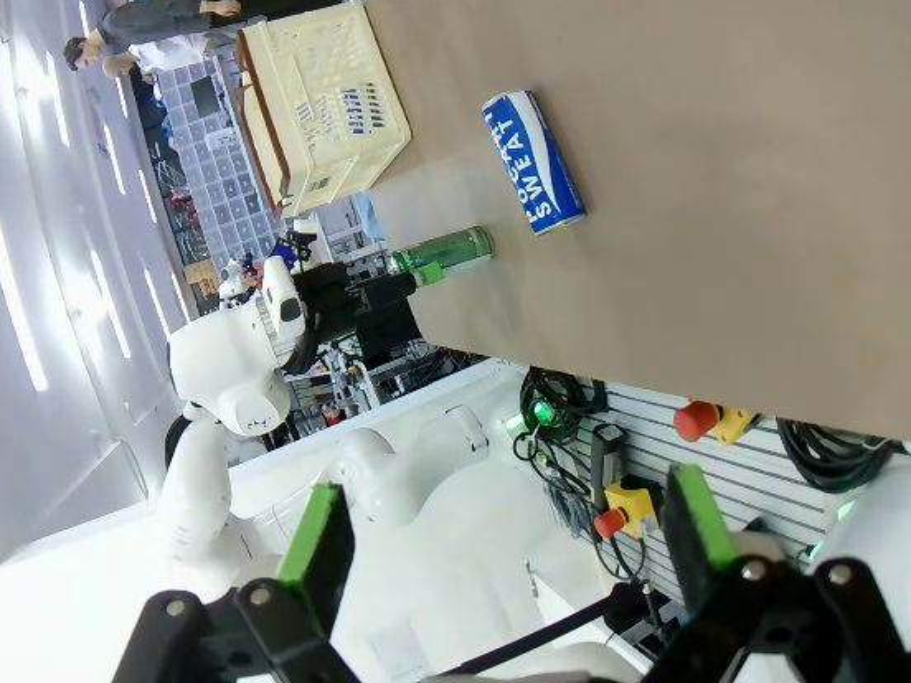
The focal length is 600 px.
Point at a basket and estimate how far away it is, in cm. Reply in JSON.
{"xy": [324, 122], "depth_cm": 79.4}
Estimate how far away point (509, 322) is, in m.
0.778
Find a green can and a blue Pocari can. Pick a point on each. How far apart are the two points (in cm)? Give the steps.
Green can: at (453, 253), depth ≈ 72.6 cm
Blue Pocari can: at (515, 121), depth ≈ 51.1 cm
Gap in the image plane ≈ 11.8 cm
Depth gap = 72.6 - 51.1 = 21.5 cm
Straight-line distance = √(gap in the image plane² + depth gap²) = √(11.8² + 21.5²) = 24.5 cm
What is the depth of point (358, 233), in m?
3.446
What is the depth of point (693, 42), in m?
0.339
